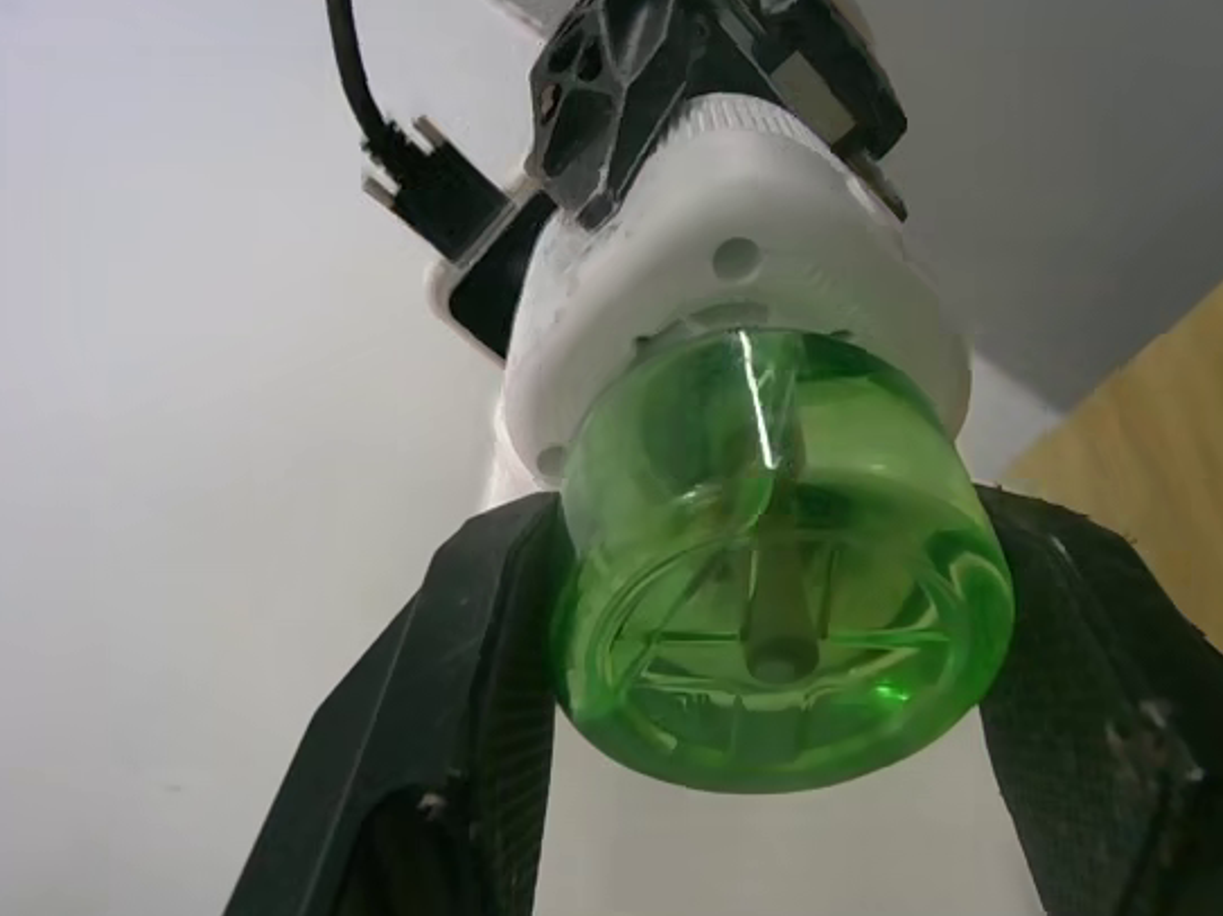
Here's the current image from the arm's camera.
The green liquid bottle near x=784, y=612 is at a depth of 7.7 cm.
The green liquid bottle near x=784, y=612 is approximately 3.6 cm in width.
